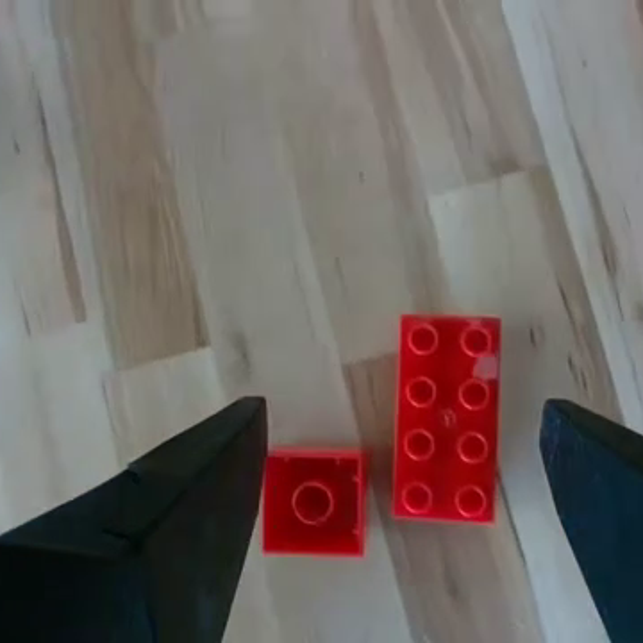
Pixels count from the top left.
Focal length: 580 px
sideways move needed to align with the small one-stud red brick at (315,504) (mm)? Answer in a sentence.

The horizontal offset in the image from the tool tip to the small one-stud red brick at (315,504) is 25 mm to the left.

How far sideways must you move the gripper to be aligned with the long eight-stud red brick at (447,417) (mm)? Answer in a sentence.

Measured left/right from the fingertips, the long eight-stud red brick at (447,417) sits 16 mm to the right.

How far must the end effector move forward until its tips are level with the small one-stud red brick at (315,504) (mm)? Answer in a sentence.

Projected onto the approach axis, the distance from the fingertips to the small one-stud red brick at (315,504) comes to 54 mm.

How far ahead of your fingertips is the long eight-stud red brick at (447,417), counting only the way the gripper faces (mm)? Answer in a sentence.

Along the gripper's pointing direction, the long eight-stud red brick at (447,417) lies ahead of the fingertips by 61 mm.

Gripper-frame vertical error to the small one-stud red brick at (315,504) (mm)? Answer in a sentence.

According to the wrist camera, the small one-stud red brick at (315,504) sits relative to the claw's center line at 58 mm down.

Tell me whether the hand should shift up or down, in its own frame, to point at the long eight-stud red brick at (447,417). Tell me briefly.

The gripper should go down.

